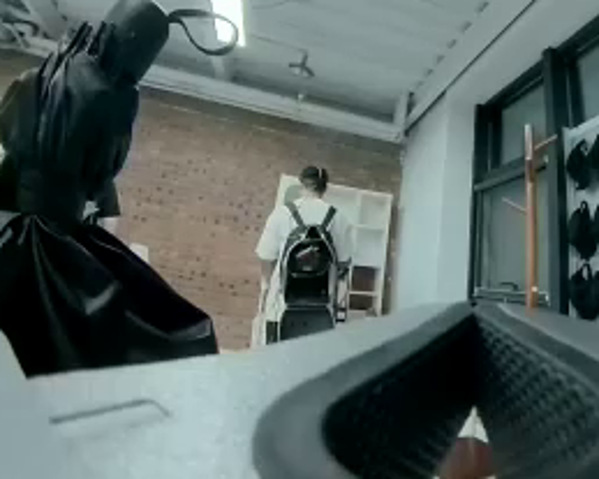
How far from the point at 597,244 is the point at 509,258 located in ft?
2.313

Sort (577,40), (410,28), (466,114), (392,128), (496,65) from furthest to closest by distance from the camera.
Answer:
(392,128)
(466,114)
(410,28)
(496,65)
(577,40)

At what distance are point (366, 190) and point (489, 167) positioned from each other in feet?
3.912

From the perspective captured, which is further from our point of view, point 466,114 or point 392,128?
point 392,128

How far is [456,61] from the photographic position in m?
2.075

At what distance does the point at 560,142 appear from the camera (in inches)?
54.35

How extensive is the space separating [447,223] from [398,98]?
4.945 ft

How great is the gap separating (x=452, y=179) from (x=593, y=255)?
1.252 m

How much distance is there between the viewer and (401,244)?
314.3cm

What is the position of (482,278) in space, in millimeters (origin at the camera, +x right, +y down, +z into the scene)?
(1179, 323, 2207)

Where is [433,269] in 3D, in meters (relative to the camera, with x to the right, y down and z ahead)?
(0.887, 0.238, 2.366)

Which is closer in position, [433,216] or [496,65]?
[496,65]

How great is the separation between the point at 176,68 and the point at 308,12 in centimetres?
165.3

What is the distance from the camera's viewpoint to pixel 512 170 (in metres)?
1.819

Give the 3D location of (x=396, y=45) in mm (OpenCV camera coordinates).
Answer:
(630, -1437, 2313)

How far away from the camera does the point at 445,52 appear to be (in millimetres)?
2217

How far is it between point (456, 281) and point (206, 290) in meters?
2.150

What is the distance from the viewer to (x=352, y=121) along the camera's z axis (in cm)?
307.7

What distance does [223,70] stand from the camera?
121.47 inches

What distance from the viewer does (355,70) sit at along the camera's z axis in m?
2.845

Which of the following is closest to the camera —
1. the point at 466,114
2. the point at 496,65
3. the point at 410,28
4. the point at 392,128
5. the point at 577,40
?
the point at 577,40

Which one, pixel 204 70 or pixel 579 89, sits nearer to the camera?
pixel 579 89

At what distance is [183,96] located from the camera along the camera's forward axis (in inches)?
135.12
